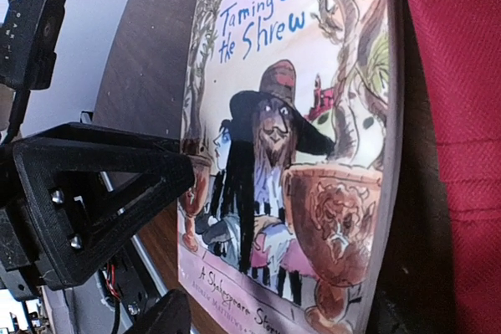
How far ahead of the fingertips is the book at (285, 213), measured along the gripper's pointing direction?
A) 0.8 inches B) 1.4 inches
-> A)
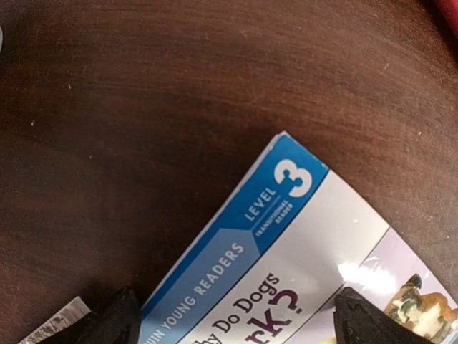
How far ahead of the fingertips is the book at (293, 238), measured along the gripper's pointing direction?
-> 0.3 inches
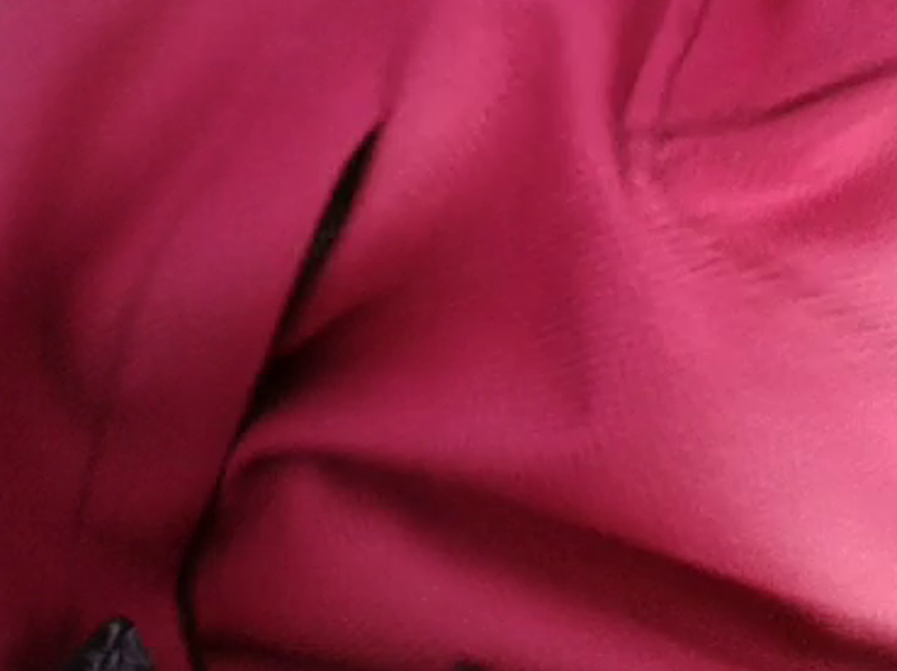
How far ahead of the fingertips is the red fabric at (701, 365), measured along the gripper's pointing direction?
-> 0.7 inches
